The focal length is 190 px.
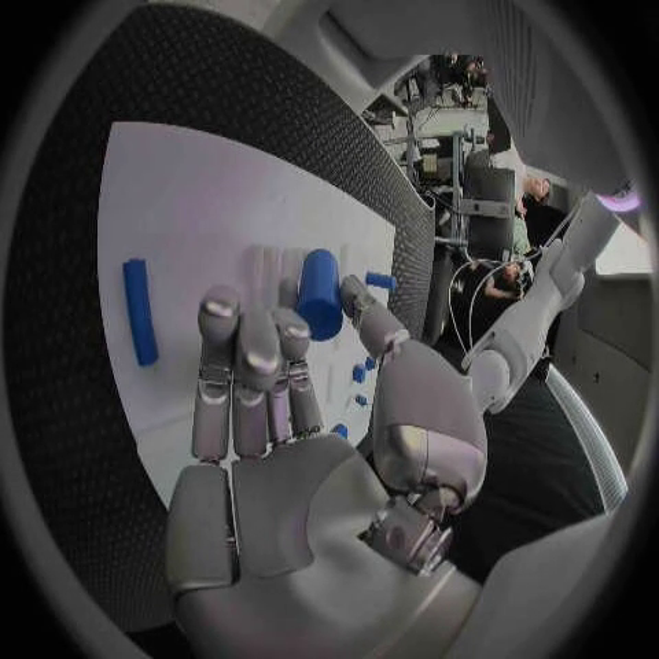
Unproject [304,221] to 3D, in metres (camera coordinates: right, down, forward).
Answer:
(-0.020, -0.082, 0.165)

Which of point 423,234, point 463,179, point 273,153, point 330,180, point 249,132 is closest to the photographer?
point 249,132

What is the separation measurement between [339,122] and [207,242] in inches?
7.66

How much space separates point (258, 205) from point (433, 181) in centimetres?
153.1

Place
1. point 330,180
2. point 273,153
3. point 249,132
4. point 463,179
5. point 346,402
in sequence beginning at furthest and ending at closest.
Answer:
point 463,179 > point 346,402 > point 330,180 > point 273,153 > point 249,132

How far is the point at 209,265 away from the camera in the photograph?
0.373 feet

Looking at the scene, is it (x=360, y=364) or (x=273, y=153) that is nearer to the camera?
(x=273, y=153)

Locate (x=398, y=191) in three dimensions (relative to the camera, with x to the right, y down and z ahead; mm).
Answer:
(147, -217, 309)

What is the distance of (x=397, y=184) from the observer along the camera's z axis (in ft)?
0.988

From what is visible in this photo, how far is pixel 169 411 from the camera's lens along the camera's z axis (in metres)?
0.105

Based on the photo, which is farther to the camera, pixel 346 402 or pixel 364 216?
pixel 346 402

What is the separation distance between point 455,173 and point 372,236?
1.211 metres

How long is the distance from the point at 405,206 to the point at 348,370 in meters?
0.304

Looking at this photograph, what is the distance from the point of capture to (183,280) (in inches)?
4.02

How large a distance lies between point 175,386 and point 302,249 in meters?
0.147

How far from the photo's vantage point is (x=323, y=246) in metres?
0.189

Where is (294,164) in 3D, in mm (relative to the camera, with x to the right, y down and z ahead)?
(-29, -126, 149)

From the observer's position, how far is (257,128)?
114 mm

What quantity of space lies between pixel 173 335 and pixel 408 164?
4.893 ft

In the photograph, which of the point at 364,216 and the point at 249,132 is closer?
the point at 249,132

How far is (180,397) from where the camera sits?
11.2cm

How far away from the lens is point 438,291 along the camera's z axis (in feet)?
3.933

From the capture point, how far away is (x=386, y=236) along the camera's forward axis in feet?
0.954
